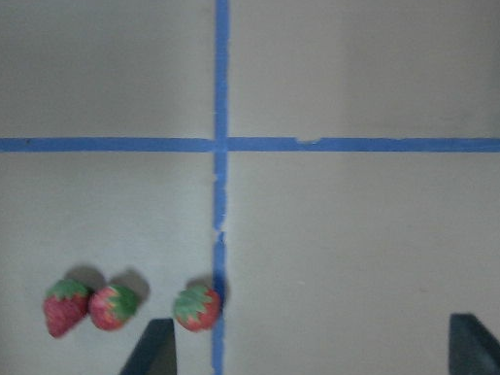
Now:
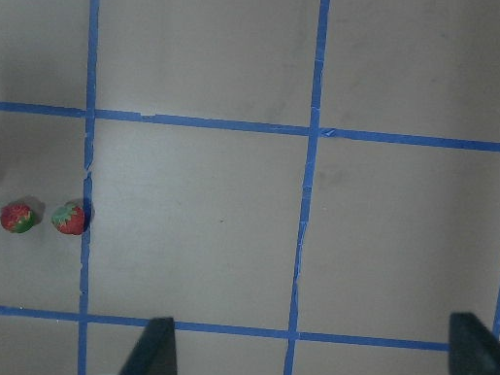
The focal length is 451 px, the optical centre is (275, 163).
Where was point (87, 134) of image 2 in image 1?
[218, 176]
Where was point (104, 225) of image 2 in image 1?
[247, 310]
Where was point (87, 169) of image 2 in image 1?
[219, 228]
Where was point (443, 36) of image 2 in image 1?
out of view
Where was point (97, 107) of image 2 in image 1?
[231, 134]
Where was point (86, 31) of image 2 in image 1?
[210, 17]
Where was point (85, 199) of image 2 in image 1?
[217, 274]
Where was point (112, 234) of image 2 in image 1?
[259, 322]
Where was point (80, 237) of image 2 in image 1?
[209, 330]
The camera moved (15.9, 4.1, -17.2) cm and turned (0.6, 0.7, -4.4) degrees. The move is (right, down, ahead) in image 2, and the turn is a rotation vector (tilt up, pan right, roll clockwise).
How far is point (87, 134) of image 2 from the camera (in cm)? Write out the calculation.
In image 1: (218, 176)
Lens distortion: small
With the camera's turn undone = (218, 176) rotated by (-0.6, -0.7, 4.4) degrees = (211, 176)
Shift in x = 211 - 87 = 124 px
Pixels from centre = 211 - 275 = -64 px
Depth = (focal length * move right - pixels from centre * move ahead) / shift = (451 * 15.9 - (-64) * (-17.2)) / 124 = (7170.9 - 1100.8) / 124 = 6070.1 / 124 = 49.0 cm
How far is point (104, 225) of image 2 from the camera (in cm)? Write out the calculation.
In image 1: (247, 310)
Lens distortion: small
With the camera's turn undone = (247, 310) rotated by (-0.6, -0.7, 4.4) degrees = (230, 313)
Shift in x = 230 - 104 = 126 px
Pixels from centre = 230 - 275 = -45 px
Depth = (focal length * move right - pixels from centre * move ahead) / shift = (451 * 15.9 - (-45) * (-17.2)) / 126 = (7170.9 - 774) / 126 = 6396.9 / 126 = 50.8 cm
